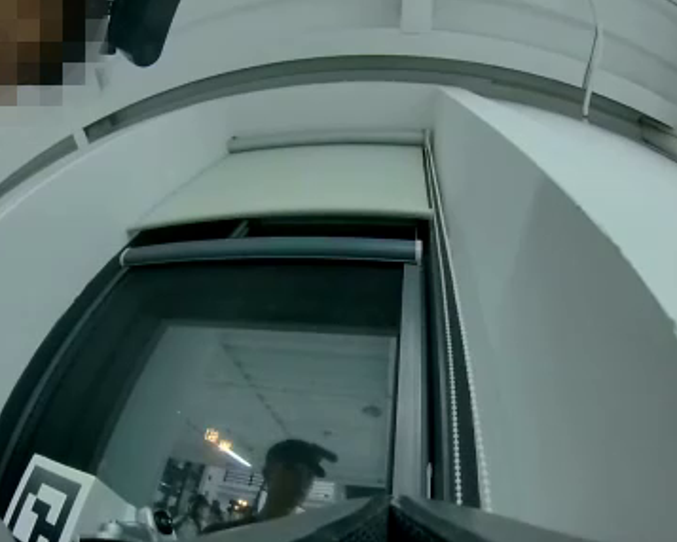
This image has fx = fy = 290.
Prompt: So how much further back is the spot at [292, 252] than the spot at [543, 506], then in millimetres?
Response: 453

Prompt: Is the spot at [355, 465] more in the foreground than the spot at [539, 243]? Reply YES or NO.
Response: NO

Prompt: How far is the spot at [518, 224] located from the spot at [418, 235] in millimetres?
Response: 378

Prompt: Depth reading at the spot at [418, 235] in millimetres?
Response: 582

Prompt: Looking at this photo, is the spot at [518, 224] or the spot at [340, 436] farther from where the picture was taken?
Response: spot at [340, 436]

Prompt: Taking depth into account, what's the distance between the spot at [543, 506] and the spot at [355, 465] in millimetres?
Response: 202

